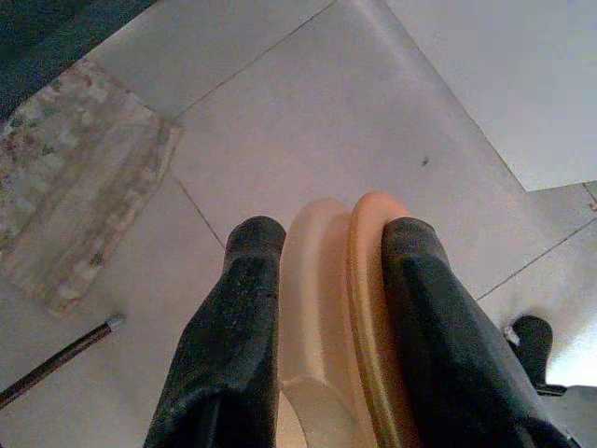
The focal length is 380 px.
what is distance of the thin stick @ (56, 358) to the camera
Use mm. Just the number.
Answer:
645
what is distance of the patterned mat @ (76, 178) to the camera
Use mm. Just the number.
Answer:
700
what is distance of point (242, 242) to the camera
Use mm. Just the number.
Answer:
94
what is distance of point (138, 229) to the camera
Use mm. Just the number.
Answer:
707
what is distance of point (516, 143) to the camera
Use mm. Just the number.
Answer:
577
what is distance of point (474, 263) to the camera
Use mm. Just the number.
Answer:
634
